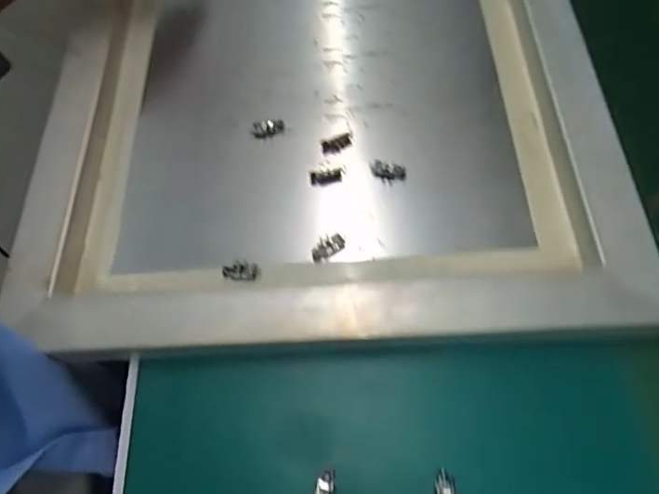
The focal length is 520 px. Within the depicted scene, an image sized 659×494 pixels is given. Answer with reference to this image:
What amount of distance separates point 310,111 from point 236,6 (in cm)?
16.4

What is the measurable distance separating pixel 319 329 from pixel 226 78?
23.7cm

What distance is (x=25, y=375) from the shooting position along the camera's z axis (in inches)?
12.18

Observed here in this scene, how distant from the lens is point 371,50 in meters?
0.442

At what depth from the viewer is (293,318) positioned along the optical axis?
0.315m

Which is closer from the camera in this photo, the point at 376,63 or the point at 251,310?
the point at 251,310

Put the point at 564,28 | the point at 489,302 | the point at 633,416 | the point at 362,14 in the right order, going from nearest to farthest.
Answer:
1. the point at 489,302
2. the point at 633,416
3. the point at 564,28
4. the point at 362,14

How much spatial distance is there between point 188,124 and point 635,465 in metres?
0.414

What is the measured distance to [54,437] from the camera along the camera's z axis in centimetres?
33.5

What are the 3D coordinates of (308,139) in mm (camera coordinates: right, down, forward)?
(-17, -84, 407)

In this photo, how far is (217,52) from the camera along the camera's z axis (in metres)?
0.462

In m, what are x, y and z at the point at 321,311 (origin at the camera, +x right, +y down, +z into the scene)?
(-0.005, 0.039, 0.316)

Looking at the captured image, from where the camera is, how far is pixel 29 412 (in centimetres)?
31.7

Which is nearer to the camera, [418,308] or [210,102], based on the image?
[418,308]

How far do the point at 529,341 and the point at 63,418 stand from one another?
0.302m

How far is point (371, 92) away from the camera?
16.66 inches

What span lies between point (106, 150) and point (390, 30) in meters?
0.255

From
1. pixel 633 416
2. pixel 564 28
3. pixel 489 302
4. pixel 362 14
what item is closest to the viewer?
pixel 489 302

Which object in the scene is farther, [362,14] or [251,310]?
[362,14]

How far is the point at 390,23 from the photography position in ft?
1.468

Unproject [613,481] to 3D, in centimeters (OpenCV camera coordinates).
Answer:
(19.5, 16.1, 35.8)

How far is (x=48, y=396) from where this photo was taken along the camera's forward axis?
32.7 centimetres
